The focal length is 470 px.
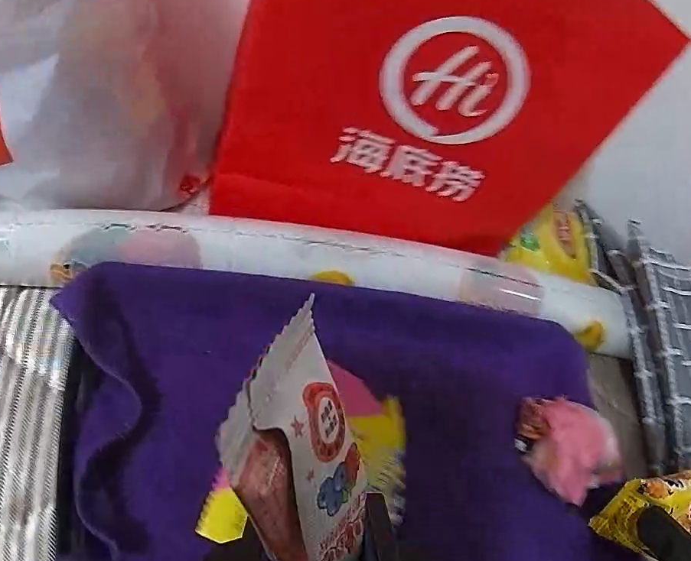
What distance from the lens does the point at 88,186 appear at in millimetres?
233

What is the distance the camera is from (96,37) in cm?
17.9

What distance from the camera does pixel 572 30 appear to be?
220 mm

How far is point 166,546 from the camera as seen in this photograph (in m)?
0.172

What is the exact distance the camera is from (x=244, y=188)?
0.295m

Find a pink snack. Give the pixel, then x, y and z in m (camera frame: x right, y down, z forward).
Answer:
[577,449], at (0.137, 0.091, 0.237)

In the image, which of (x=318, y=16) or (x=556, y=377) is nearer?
(x=318, y=16)

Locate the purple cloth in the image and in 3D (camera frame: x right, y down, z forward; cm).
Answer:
(171,387), at (-9.0, 5.3, 22.6)

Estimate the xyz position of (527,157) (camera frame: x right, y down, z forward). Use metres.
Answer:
(0.120, -0.087, 0.291)

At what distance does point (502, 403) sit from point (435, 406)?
5.6cm

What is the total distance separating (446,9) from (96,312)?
0.234 metres

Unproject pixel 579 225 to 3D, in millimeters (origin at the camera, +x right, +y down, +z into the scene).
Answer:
(251, -71, 465)

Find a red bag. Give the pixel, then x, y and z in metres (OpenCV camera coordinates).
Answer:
(431, 73), at (0.049, -0.119, 0.246)

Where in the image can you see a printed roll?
(3, 245)

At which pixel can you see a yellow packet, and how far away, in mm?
(684, 503), 163 mm

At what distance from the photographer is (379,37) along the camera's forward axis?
228mm

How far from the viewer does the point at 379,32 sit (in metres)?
0.226

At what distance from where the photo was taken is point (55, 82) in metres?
0.176

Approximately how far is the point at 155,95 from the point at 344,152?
0.119 meters

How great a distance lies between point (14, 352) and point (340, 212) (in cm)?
22.0

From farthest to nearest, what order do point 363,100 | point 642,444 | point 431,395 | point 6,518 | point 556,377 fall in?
point 642,444, point 556,377, point 431,395, point 363,100, point 6,518

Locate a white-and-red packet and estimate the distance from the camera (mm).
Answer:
(301, 480), 84 mm

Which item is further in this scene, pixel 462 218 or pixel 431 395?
pixel 462 218
